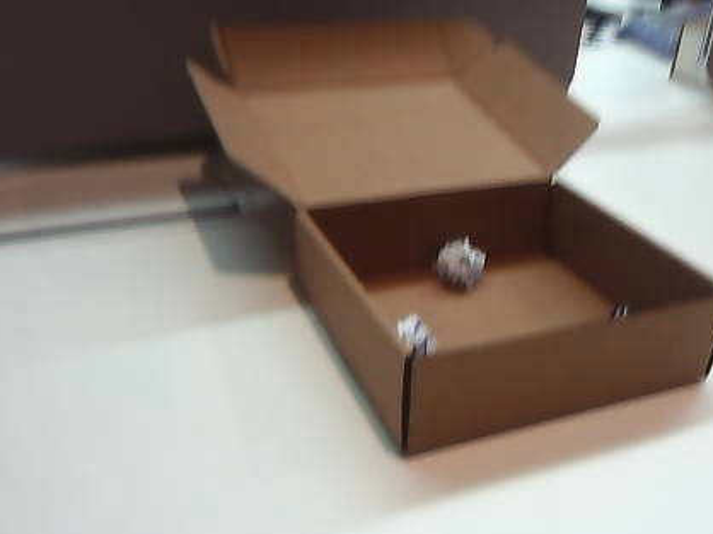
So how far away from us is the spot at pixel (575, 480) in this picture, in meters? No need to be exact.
0.38

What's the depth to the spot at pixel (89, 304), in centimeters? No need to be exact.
52

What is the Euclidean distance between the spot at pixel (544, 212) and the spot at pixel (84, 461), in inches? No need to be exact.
14

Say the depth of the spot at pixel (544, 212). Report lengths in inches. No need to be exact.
23

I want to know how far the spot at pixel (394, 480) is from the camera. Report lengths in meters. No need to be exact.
0.38

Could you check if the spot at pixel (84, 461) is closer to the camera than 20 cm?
Nope.

